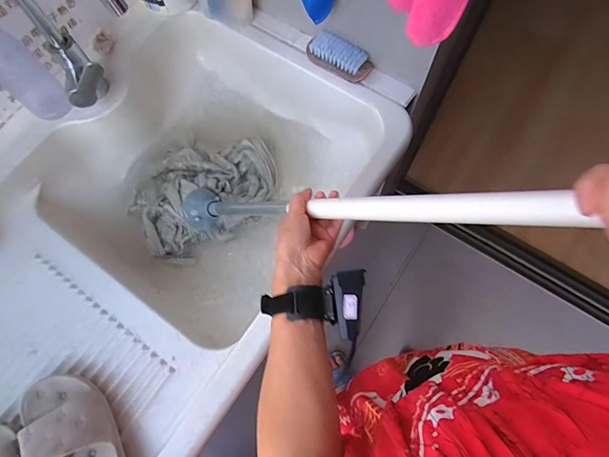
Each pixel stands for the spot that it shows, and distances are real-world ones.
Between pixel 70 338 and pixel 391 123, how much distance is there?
0.643 meters

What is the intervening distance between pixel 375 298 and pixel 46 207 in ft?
3.531

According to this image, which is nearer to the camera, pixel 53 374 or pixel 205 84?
pixel 53 374

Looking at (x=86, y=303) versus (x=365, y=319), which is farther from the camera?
(x=365, y=319)

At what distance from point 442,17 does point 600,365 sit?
422 millimetres

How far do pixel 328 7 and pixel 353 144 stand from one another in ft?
0.818

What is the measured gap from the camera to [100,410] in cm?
52.9

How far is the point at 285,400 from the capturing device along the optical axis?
354mm

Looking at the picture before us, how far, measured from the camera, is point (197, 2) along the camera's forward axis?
2.438ft

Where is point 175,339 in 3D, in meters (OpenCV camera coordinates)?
(-0.201, 0.172, 0.590)

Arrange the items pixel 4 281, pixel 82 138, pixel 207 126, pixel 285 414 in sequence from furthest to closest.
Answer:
pixel 207 126 → pixel 82 138 → pixel 4 281 → pixel 285 414

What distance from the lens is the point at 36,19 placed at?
56.2 centimetres

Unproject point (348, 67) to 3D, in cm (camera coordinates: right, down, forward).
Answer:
(8.1, -29.3, 69.1)

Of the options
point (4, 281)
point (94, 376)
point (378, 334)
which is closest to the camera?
point (94, 376)

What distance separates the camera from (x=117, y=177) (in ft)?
2.696

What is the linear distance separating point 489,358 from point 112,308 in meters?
0.554

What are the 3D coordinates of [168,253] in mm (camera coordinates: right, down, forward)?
(-275, 51, 765)

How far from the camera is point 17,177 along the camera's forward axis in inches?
27.34

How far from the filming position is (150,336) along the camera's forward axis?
594mm

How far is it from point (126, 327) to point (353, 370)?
880 millimetres

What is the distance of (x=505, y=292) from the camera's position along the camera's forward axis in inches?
53.92

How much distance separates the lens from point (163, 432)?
534mm

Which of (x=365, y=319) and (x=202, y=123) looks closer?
(x=202, y=123)
